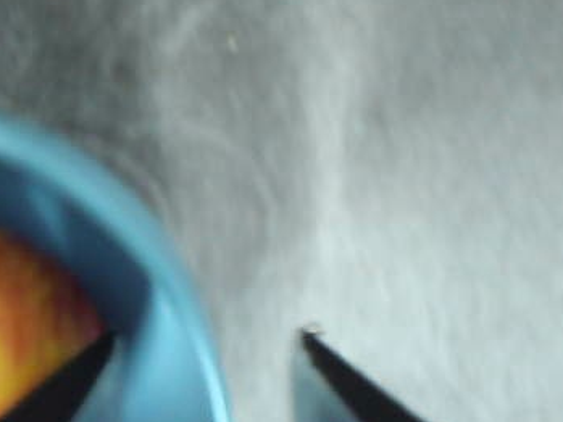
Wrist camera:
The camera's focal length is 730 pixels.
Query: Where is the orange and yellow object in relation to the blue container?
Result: Inside the blue container
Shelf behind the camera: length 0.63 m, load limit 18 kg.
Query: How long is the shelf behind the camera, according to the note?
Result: 0.63 m
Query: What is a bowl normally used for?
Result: A bowl is normally used for holding food or other small items.
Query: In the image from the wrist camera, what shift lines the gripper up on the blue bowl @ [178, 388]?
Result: 0.3 inches to the left, 0.6 inches down
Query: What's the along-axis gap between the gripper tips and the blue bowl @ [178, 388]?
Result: 0.4 inches
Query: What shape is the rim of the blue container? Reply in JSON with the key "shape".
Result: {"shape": "round"}
